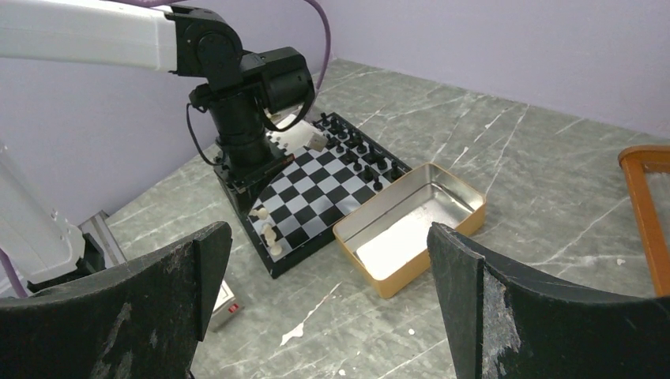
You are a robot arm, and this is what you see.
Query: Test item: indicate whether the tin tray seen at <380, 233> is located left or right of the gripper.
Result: right
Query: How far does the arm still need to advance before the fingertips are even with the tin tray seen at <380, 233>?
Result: 0.199 meters
